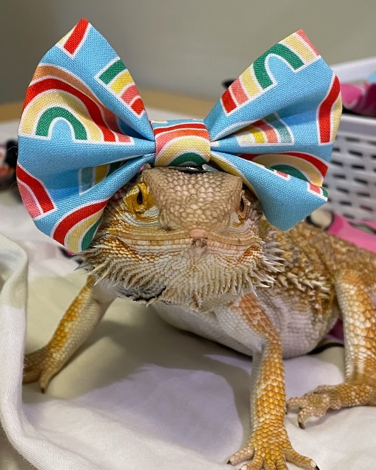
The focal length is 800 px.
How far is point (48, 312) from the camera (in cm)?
30.6
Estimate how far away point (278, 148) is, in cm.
23.2
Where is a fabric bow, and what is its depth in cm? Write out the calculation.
Location: (122, 139)
Opposite edges: (19, 144), (339, 120)
Apparent size = √((339 - 19)² + (144 - 120)²) = 321 px
Actual size ≈ 9.0 cm
Distance = focal length × actual size / apparent size = 800 × 9.0 / 321 = 22.4 cm
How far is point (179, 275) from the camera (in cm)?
21.4
